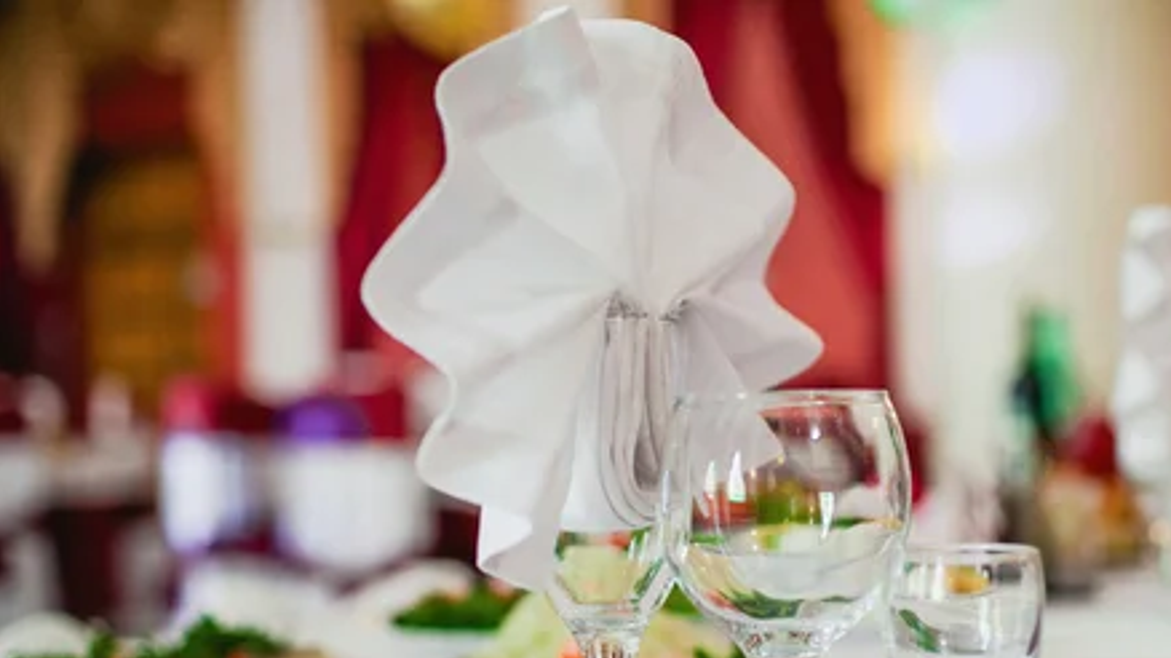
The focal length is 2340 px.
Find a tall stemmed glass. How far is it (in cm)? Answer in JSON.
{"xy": [616, 637], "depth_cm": 80.6}
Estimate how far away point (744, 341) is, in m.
0.869
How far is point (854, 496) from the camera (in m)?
0.750
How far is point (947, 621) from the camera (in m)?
0.734
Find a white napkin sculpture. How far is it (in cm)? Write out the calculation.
Pixel: (1169, 351)
Endpoints: (1166, 207), (1169, 480)
Apparent size = sqrt((1169 - 1166)^2 + (480 - 207)^2) = 273 px
True size ≈ 18.6 cm
Distance = focal length * true size / apparent size = 2340 * 18.6 / 273 = 159.4 cm
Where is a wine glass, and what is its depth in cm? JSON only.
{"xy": [787, 584], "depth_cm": 74.5}
